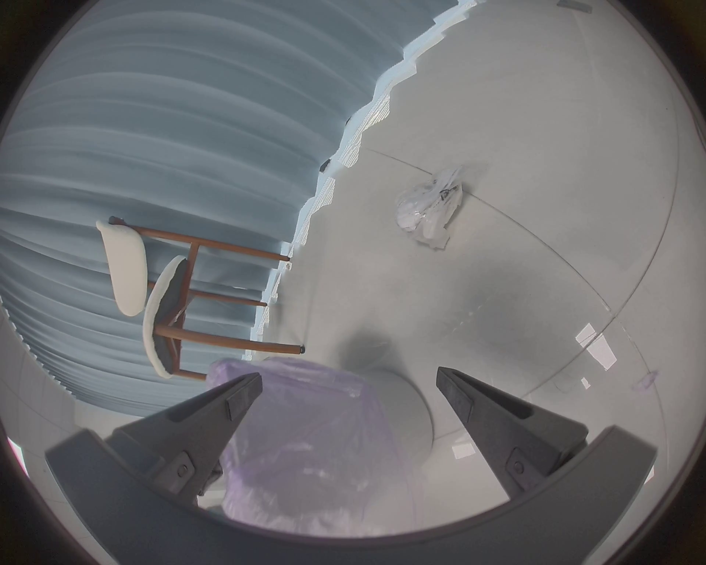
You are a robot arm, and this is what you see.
Query: Distance, the point at column 463, row 150 to the point at column 455, row 431? (in inches)
Result: About 16.4 inches
Query: I'm trying to figure out if the point at column 433, row 186 or the point at column 329, row 145 is closer to the camera. Which?
Result: The point at column 433, row 186
Query: Estimate how far from the lens the point at column 291, row 142 is. (in inches)
Result: About 20.7 inches
Query: What's the distance between the point at column 442, row 429 and the point at column 291, row 142? (in inches)
Result: About 31.5 inches
